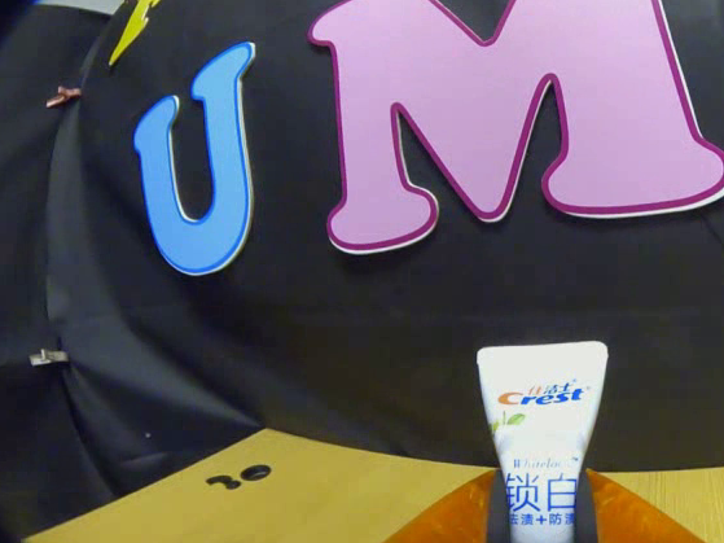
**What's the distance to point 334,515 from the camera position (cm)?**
Depth: 43.4 centimetres.

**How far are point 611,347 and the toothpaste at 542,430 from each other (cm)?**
approx 24.6 centimetres

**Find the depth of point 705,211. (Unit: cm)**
23.1 centimetres or so.

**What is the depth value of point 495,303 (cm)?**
About 35.4 centimetres from the camera.

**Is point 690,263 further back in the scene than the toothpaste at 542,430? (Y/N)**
Y

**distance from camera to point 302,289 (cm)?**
48.2 centimetres from the camera.

